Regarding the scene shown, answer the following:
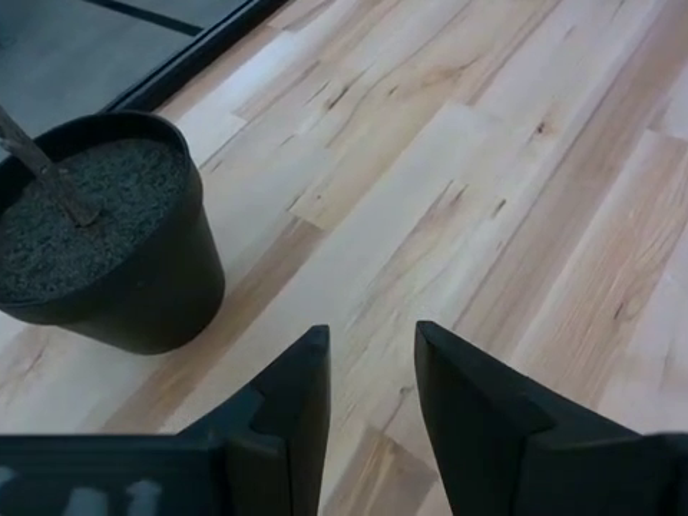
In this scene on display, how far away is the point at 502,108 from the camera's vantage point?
0.349 metres

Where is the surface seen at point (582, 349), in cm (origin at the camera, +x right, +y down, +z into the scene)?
(12.2, 4.7, 24.1)

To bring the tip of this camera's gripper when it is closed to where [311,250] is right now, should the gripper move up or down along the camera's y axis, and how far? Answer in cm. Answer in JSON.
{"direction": "up", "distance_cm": 2.5}

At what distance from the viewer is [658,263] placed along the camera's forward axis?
0.262 metres

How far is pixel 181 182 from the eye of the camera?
0.230 meters

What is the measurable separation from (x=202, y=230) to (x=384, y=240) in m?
0.115

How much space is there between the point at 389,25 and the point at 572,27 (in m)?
0.156

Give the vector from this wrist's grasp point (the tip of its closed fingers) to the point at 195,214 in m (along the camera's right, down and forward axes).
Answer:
(-0.079, -0.041, 0.116)

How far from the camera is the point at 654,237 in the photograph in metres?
0.271

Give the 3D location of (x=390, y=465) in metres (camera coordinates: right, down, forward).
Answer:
(0.022, 0.100, 0.223)

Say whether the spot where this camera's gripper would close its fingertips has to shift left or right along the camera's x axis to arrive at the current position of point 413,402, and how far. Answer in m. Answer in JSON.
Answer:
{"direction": "right", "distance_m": 0.029}

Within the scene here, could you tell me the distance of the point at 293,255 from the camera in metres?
0.301

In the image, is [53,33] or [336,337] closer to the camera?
[336,337]

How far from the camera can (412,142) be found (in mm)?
343

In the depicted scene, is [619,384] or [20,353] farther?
[20,353]

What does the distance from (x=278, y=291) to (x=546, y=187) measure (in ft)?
0.603

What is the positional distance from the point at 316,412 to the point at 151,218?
0.577ft

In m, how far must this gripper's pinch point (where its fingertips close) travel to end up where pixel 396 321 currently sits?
0.158

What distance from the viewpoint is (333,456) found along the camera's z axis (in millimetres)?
229

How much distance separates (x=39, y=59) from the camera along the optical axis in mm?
2182

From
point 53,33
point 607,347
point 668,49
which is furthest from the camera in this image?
point 53,33

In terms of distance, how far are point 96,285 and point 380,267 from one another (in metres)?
0.159

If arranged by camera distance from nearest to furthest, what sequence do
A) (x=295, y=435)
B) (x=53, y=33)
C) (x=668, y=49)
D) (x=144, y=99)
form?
(x=295, y=435) < (x=668, y=49) < (x=144, y=99) < (x=53, y=33)

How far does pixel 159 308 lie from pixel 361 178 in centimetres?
16.7

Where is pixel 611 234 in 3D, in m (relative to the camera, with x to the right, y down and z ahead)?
(0.156, -0.014, 0.276)

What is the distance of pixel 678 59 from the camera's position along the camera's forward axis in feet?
1.149
